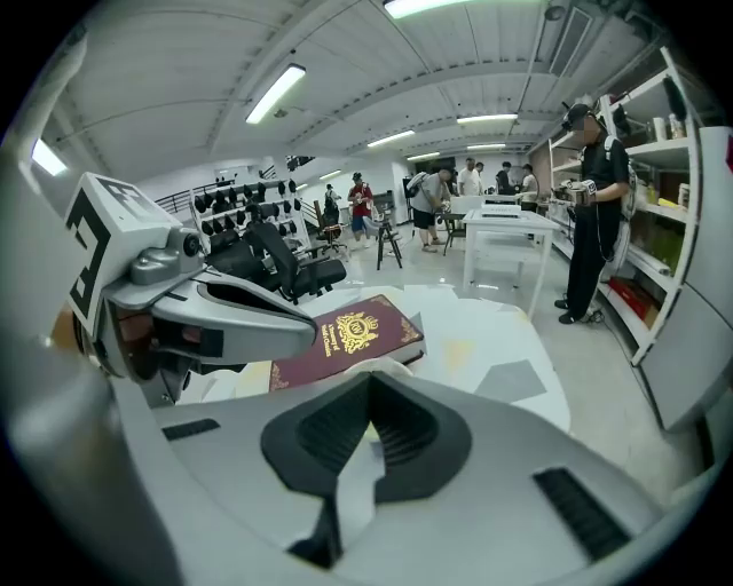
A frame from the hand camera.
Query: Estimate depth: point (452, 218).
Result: It's 2.28 meters away.
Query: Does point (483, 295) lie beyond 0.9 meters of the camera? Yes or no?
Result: yes
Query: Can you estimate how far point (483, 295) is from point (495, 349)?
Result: Somewhere around 1.60 meters.
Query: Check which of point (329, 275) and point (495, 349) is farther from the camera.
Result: Probably point (329, 275).
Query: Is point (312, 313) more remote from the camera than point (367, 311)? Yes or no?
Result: yes
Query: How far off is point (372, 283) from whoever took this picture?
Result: Somewhere near 2.20 meters.
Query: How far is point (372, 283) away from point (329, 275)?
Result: Looks like 0.88 meters.
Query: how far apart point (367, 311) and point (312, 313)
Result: My estimate is 0.19 meters.
